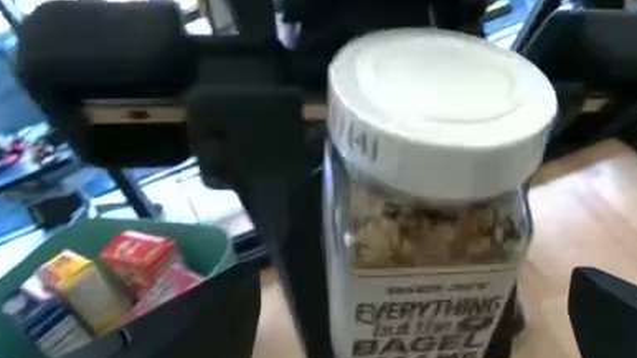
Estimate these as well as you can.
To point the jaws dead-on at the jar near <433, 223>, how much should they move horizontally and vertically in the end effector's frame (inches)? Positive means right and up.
0.1, 0.5
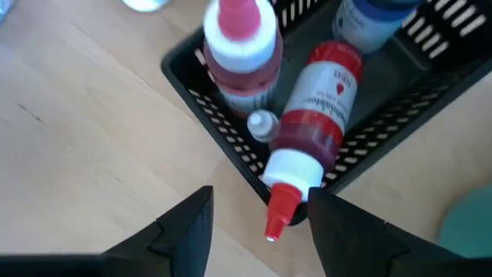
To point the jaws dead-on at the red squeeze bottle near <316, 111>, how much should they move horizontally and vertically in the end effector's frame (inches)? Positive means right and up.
1.2, 1.0
